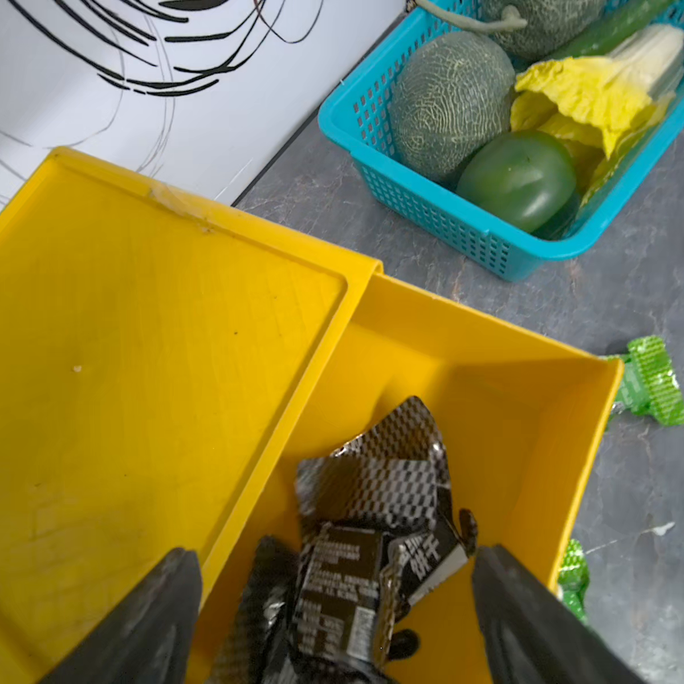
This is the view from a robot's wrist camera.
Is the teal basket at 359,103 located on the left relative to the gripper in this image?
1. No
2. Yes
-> 1
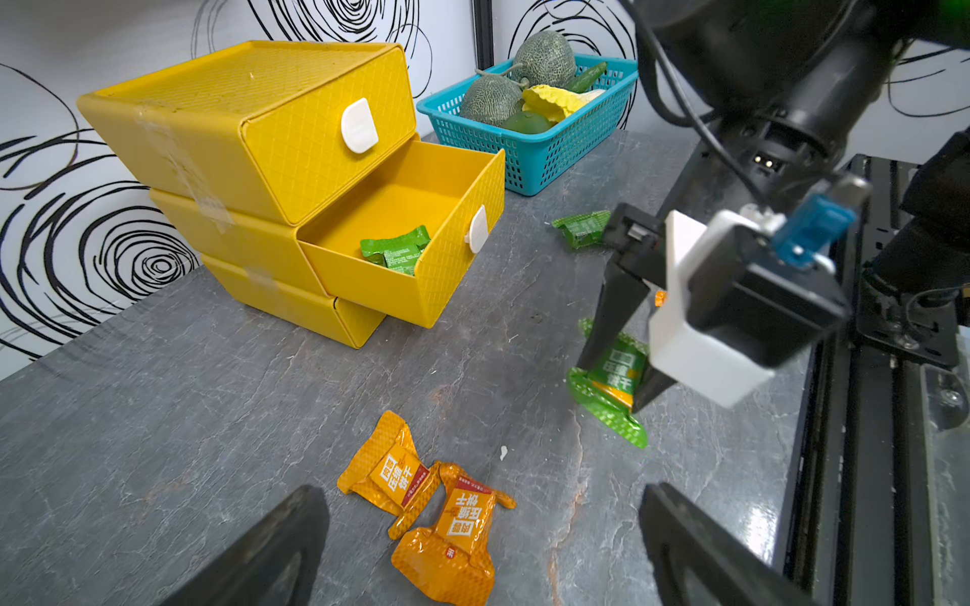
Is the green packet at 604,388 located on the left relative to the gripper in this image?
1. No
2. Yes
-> 1
